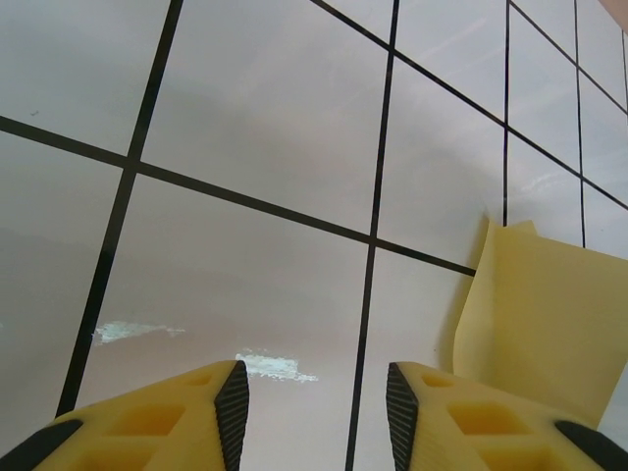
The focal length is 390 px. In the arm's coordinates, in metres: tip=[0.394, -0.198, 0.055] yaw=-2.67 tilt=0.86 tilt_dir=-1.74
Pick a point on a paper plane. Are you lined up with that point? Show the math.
Paper plane: at (545, 325)
Where the gripper would land if lowered straight down: (240, 360)
Gap right in the image ≈ 0.158 m
Gap up in the image ≈ 0.008 m
Image right, in the arm's axes = (cos(yaw), sin(yaw)) = (cos(-2.67), sin(-2.67)) = (-0.891, -0.454)
Image up, in the arm's axes = (-sin(yaw), cos(yaw)) = (0.454, -0.891)
Move = gap right × image right + gap up × image up = 0.158 × (-0.891, -0.454) + 0.008 × (0.454, -0.891) = (-0.137, -0.079) m
New position = tip + move = (0.394, -0.198) + (-0.137, -0.079) = (0.257, -0.277) m
Distance to move = √((-0.137)² + (-0.079)²) = 0.158 m
Lined up (within 0.02 m)? 0.158 ≥ 0.02, so no
